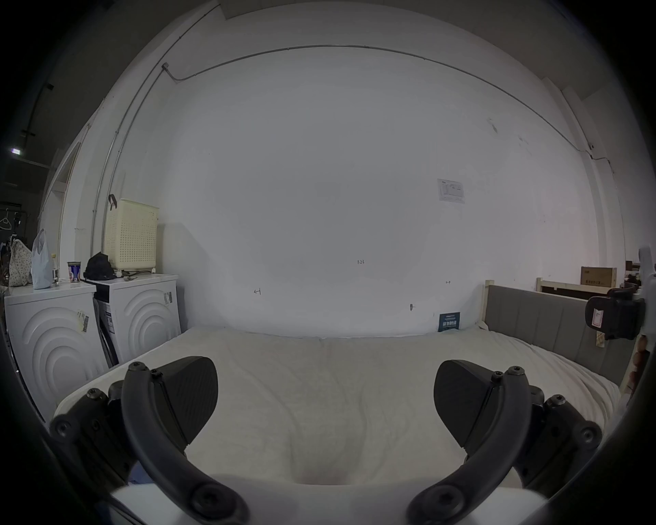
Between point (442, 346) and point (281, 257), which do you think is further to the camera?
point (281, 257)

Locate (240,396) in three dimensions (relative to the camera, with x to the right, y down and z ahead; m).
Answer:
(-0.290, 0.438, 0.502)

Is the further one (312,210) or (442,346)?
(312,210)

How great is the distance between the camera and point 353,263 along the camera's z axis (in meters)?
1.16

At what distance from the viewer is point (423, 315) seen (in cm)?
114.7

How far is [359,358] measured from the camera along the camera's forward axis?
83.3 cm

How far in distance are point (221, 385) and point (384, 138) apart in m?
1.62

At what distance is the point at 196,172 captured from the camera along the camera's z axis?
1180 mm

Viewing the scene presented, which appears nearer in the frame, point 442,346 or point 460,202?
point 442,346

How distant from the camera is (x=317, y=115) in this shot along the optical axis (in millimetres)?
1143

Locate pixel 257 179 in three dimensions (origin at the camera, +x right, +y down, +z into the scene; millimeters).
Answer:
(-472, -557, 1166)

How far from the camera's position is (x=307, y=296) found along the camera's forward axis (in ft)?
3.82

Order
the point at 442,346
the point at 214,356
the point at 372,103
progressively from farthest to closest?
the point at 372,103 → the point at 442,346 → the point at 214,356

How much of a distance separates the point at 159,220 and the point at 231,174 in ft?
2.56

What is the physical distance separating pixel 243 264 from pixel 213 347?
0.56 meters

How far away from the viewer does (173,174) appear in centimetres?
118.9

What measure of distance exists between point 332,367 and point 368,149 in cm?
128.9

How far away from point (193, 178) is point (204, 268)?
2.338 ft

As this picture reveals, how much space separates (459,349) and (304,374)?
0.78 m

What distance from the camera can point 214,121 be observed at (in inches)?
45.94

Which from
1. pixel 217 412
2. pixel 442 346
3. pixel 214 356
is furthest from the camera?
pixel 442 346

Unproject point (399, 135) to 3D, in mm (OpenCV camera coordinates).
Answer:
(507, -916, 1135)

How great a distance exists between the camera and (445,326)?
1.14 metres
